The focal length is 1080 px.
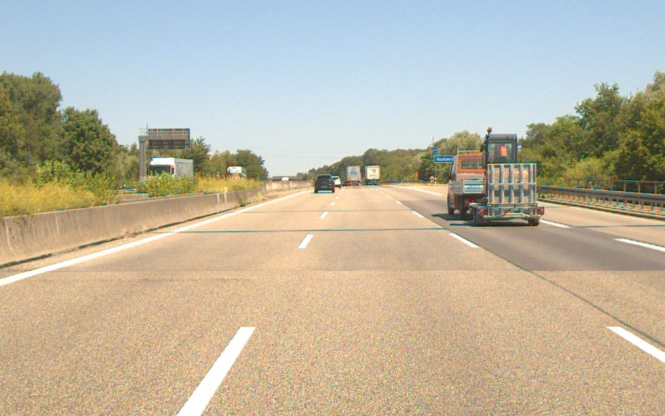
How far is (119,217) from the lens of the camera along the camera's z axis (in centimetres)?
2795

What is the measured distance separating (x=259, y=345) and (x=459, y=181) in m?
32.1

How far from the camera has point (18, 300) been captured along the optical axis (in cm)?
1376

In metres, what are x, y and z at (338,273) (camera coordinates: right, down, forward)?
(0.10, 0.98, 17.17)

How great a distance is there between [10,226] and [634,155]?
143 feet

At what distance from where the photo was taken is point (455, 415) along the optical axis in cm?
706

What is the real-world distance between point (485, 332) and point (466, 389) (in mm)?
2893

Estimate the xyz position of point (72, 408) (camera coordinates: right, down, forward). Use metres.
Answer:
(-1.74, 1.28, 7.36)

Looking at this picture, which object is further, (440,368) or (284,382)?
(440,368)

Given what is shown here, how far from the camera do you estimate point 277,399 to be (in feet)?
24.9

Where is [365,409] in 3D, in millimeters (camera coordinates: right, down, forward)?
(224, 1285, 7264)

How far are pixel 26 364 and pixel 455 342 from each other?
12.5ft

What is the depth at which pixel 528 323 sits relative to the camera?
11381mm

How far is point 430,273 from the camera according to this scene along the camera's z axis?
17061 mm

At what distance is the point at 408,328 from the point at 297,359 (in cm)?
207

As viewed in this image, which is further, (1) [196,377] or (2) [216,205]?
(2) [216,205]

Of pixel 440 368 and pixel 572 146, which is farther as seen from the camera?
pixel 572 146

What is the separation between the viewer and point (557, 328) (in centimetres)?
1090

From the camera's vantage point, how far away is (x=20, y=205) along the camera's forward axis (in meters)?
20.6

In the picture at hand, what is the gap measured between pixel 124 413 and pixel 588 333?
16.7 ft

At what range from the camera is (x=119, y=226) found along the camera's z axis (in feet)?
90.4

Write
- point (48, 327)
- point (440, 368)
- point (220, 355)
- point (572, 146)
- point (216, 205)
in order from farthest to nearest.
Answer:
point (572, 146)
point (216, 205)
point (48, 327)
point (220, 355)
point (440, 368)

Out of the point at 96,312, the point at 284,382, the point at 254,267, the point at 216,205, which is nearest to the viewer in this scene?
the point at 284,382
